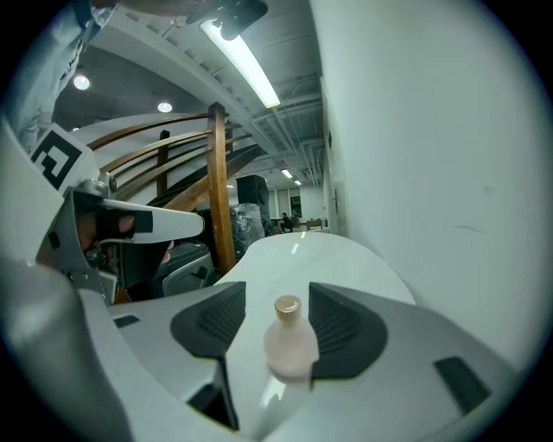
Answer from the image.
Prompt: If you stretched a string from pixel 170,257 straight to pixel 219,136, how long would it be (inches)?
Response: 47.7 in

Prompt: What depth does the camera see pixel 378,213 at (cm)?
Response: The camera is 39.9 cm from pixel 378,213.

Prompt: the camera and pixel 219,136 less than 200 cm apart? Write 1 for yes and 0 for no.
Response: 1

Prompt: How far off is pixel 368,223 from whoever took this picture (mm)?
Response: It's about 508 mm away.

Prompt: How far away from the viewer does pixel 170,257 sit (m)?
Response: The camera is 0.727 m from pixel 170,257.

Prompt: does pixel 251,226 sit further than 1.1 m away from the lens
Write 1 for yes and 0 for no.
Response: 1

